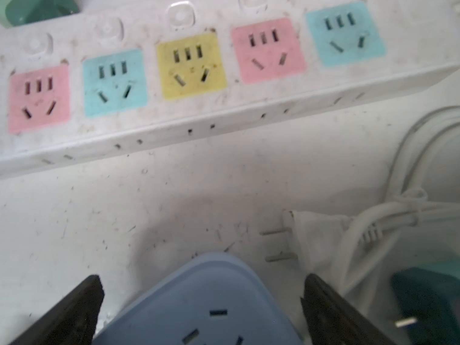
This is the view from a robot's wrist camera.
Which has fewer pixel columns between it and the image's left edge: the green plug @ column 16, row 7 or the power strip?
The green plug.
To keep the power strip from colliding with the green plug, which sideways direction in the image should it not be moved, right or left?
Left.
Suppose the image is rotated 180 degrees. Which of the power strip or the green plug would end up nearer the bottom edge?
The green plug.
